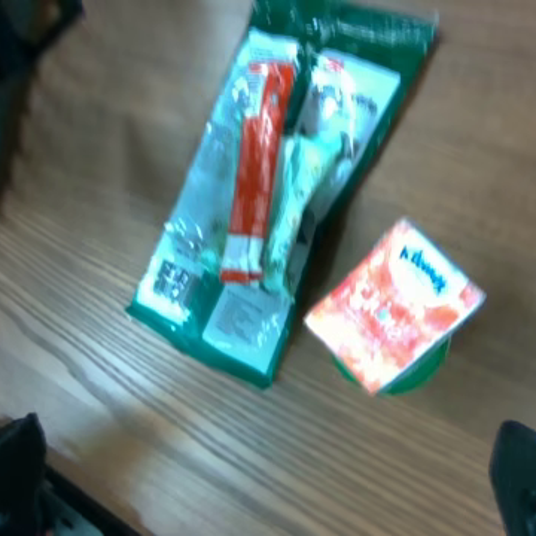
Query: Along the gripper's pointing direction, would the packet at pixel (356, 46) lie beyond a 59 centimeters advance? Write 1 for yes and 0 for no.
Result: 0
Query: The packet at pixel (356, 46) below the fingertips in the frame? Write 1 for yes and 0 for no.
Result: 0
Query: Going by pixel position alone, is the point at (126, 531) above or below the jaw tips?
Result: Below
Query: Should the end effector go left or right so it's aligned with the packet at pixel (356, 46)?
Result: Right
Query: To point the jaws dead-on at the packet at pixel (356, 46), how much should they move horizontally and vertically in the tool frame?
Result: Right by 6.1 centimeters, then up by 7.2 centimeters
